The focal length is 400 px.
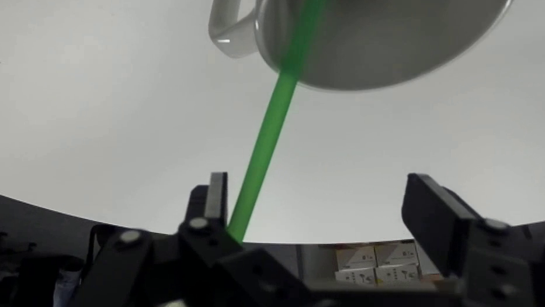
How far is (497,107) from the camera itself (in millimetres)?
394

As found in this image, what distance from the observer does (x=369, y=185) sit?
0.549 meters

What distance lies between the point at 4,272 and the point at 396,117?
4.518m

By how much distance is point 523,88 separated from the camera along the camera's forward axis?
371 millimetres

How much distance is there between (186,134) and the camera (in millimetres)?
408

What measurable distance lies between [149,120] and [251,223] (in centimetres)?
33.2

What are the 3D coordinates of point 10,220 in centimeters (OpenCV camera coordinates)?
(-200.9, 51.2, 291.5)

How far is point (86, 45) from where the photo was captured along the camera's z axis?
0.938ft

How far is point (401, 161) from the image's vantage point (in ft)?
1.600

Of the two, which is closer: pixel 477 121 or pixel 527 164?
pixel 477 121

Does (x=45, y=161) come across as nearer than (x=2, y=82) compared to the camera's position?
No

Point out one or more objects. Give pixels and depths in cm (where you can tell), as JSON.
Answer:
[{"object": "handle", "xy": [235, 37], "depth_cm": 16.9}, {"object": "green straw", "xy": [266, 138]}]

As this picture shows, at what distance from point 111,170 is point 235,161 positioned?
0.152 meters

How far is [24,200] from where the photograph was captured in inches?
21.20

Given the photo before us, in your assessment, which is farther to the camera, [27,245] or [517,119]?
[27,245]

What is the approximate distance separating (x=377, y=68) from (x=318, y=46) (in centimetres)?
2.7

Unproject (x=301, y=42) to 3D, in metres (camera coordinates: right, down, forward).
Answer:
(0.011, -0.044, 0.158)

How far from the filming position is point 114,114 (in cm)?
36.8
